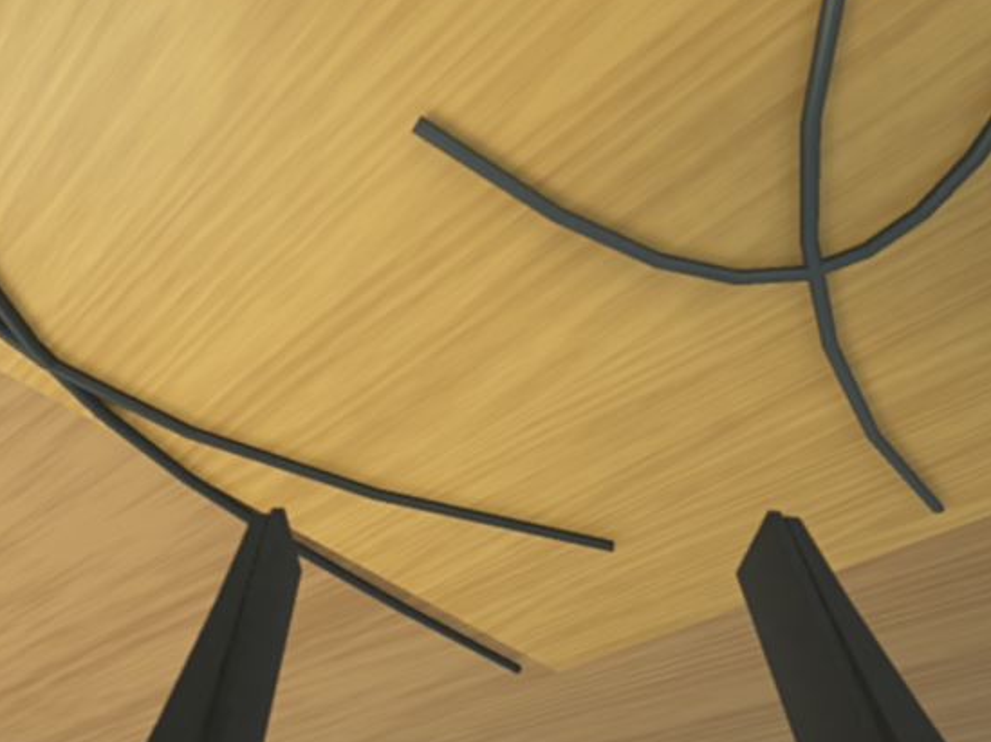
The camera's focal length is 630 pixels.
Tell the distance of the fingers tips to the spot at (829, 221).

Approximately 110 mm.

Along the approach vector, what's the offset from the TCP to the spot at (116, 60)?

Approximately 78 mm.

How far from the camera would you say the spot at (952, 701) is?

Approximately 323 mm.

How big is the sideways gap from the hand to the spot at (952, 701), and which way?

Right by 239 mm.

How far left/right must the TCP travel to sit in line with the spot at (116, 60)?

Left by 81 mm.

